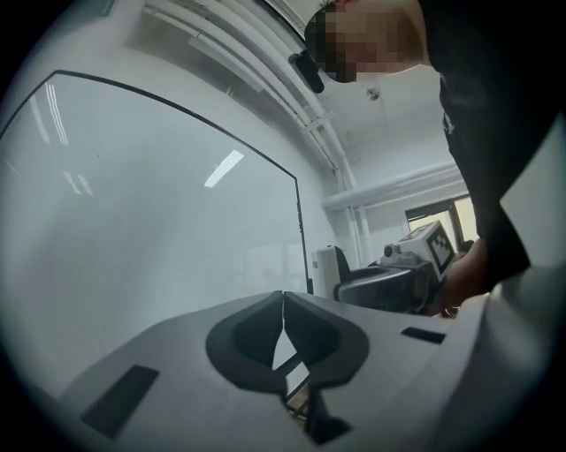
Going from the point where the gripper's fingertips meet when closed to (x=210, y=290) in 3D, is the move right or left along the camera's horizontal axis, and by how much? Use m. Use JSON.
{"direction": "left", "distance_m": 0.192}

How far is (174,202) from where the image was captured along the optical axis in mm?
270

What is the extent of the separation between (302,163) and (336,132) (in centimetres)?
110.4

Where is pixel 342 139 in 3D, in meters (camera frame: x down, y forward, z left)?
(-1.605, 2.076, -1.089)

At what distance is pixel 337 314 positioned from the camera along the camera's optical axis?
60mm

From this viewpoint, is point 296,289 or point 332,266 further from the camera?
point 296,289

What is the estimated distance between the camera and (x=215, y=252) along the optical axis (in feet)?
1.090

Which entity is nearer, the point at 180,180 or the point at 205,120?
the point at 180,180

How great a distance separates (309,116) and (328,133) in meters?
0.347

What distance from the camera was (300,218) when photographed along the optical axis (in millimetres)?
718

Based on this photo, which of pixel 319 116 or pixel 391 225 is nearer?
pixel 319 116

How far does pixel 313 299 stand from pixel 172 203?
356mm

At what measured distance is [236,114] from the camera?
940 millimetres

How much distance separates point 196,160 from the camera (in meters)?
0.329

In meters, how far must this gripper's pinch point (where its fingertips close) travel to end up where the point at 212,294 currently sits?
0.292

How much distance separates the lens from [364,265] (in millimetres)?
1755

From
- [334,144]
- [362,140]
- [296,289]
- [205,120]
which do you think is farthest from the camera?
[362,140]

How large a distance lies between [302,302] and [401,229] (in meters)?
2.354

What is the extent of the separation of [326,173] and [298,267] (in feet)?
7.212

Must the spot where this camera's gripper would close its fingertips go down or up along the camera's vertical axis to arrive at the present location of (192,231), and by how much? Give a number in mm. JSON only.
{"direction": "up", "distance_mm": 40}

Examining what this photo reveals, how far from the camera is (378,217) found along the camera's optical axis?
1.841 m

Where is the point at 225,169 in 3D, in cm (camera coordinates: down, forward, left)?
(-18.8, 40.5, 19.4)

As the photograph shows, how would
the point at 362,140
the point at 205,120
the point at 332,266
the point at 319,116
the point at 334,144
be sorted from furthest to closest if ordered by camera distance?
the point at 362,140 > the point at 334,144 > the point at 319,116 > the point at 205,120 > the point at 332,266

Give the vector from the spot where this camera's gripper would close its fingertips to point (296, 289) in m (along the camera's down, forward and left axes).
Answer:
(0.231, 0.455, -0.052)

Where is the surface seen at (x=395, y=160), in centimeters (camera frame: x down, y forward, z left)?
(-105.7, 162.7, -179.3)

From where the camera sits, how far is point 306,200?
1.551 metres

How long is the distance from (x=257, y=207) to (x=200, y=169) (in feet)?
0.767
